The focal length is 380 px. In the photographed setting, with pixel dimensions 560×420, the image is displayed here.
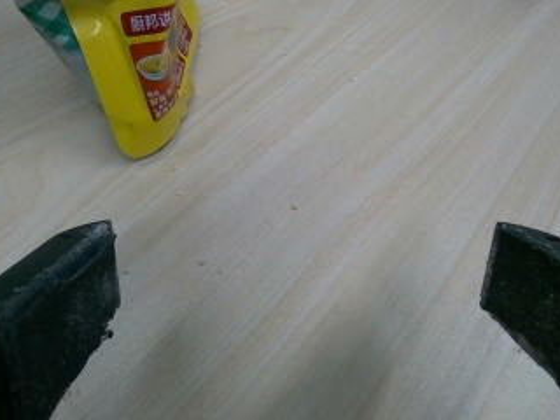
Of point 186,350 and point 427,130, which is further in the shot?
point 427,130

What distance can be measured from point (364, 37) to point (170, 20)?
119 millimetres

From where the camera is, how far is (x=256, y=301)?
0.123m

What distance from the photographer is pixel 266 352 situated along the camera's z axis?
115mm

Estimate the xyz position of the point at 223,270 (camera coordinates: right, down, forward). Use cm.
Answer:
(-1.9, 2.0, 12.7)

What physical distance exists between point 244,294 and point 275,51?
0.124 metres

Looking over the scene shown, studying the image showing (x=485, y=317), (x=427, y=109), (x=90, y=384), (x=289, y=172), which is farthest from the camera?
(x=427, y=109)

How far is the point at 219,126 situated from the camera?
0.159 metres

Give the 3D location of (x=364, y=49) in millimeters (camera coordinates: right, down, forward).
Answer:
(43, -82, 195)

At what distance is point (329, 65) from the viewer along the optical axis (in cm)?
18.6

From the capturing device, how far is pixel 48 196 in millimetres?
135

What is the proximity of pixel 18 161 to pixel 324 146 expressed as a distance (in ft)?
0.395

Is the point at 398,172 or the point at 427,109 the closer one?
the point at 398,172

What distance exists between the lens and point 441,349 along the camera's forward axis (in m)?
0.121

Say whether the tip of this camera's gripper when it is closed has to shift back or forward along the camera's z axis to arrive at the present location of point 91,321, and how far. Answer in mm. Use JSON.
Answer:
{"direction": "back", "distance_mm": 41}

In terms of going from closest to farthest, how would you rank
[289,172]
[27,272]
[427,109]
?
[27,272] → [289,172] → [427,109]

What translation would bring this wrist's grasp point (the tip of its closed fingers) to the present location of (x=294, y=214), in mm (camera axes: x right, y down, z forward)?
(0, -6, 27)

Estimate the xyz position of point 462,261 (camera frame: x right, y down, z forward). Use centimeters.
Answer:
(6.5, 1.9, 13.8)

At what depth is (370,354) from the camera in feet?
0.388

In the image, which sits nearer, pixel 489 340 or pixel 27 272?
pixel 27 272

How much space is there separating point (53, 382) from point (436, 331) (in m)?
0.109

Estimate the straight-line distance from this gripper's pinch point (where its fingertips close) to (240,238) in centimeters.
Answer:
2.8

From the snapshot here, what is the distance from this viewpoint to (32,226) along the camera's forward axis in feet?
0.421

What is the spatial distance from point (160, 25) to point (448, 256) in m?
0.124

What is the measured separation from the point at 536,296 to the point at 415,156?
9.3 cm

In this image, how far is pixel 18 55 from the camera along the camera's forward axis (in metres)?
0.171

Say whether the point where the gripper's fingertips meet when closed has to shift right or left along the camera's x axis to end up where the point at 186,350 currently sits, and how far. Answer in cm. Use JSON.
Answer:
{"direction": "left", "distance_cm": 3.4}
